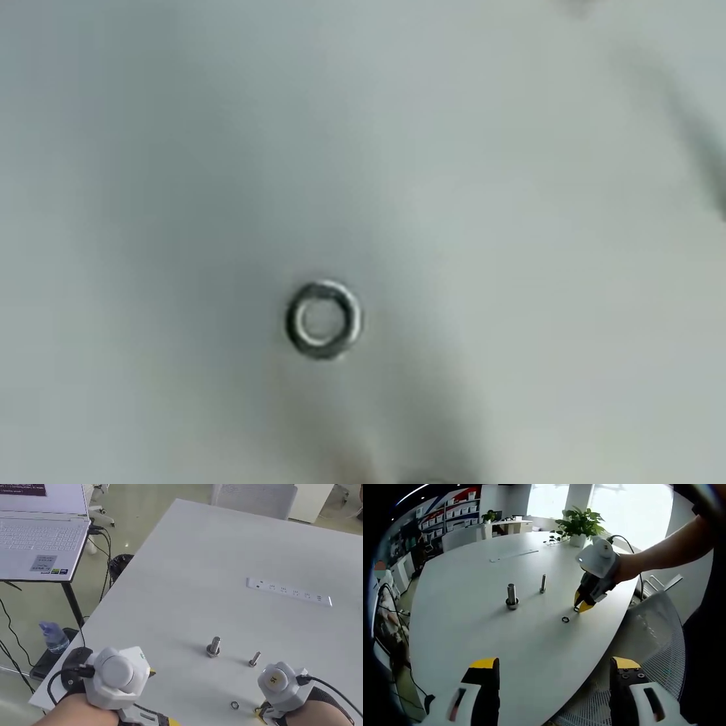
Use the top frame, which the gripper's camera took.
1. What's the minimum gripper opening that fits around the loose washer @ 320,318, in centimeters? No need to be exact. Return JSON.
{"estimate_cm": 2}
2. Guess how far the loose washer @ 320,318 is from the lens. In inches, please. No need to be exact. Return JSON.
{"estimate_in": 5}
